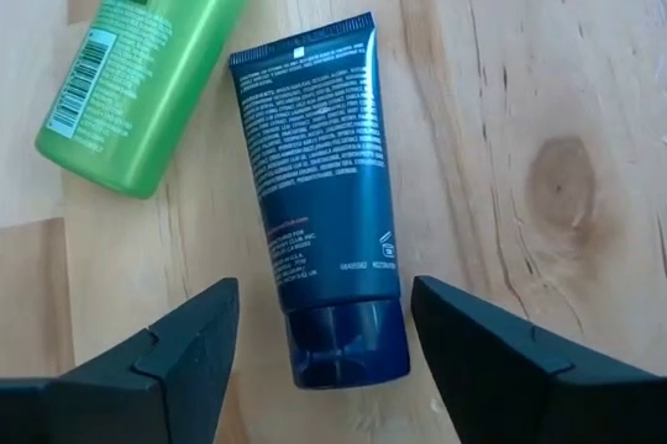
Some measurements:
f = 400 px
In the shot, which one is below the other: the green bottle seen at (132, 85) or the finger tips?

The finger tips

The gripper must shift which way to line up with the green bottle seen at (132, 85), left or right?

Left

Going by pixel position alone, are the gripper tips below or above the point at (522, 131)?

Below

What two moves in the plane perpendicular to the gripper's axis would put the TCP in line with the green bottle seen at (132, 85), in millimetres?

Left: 55 millimetres and up: 52 millimetres

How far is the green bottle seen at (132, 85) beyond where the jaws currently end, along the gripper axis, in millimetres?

20 millimetres

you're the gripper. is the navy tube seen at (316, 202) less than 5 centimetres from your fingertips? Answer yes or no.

Yes

